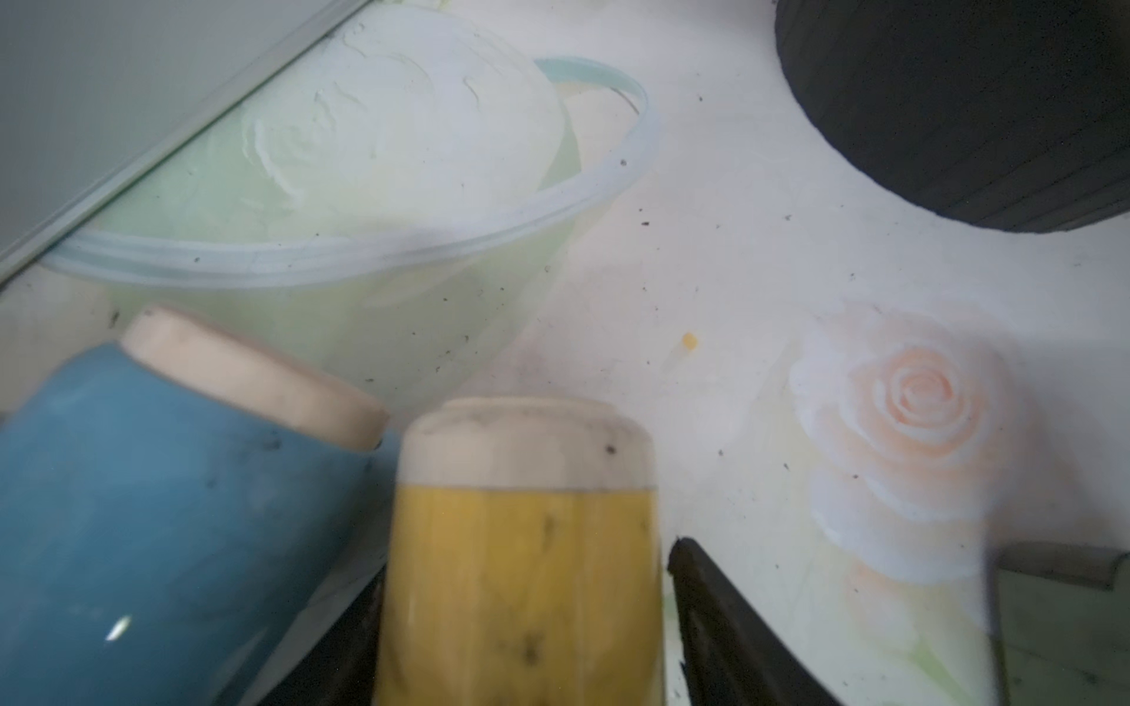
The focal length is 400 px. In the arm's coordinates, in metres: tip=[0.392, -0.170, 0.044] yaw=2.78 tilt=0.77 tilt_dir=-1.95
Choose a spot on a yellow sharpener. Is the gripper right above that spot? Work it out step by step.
Yellow sharpener: pixel (525, 641)
Spot straight below the gripper: (553, 566)
Error right in the image ≈ -0.004 m
Error up in the image ≈ 0.001 m
Image right, in the arm's axes = (cos(yaw), sin(yaw)) = (cos(2.78), sin(2.78)) = (-0.935, 0.354)
Image up, in the arm's axes = (-sin(yaw), cos(yaw)) = (-0.354, -0.935)
Move = error right × image right + error up × image up = -0.004 × (-0.935, 0.354) + 0.001 × (-0.354, -0.935) = (0.003, -0.002) m
New position = tip + move = (0.392, -0.170) + (0.003, -0.002) = (0.395, -0.172) m
Distance to move = √(0.003² + (-0.002)²) = 0.004 m
Lined up (within 0.02 m)? 0.004 < 0.02, so yes
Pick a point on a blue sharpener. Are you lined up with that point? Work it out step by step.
Blue sharpener: pixel (152, 519)
Spot straight below the gripper: (553, 566)
Error right in the image ≈ -0.057 m
Error up in the image ≈ 0.014 m
Image right, in the arm's axes = (cos(yaw), sin(yaw)) = (cos(2.78), sin(2.78)) = (-0.935, 0.354)
Image up, in the arm's axes = (-sin(yaw), cos(yaw)) = (-0.354, -0.935)
Move = error right × image right + error up × image up = -0.057 × (-0.935, 0.354) + 0.014 × (-0.354, -0.935) = (0.048, -0.033) m
New position = tip + move = (0.392, -0.170) + (0.048, -0.033) = (0.440, -0.203) m
Distance to move = √(0.048² + (-0.033)²) = 0.058 m
Lined up (within 0.02 m)? 0.058 ≥ 0.02, so no
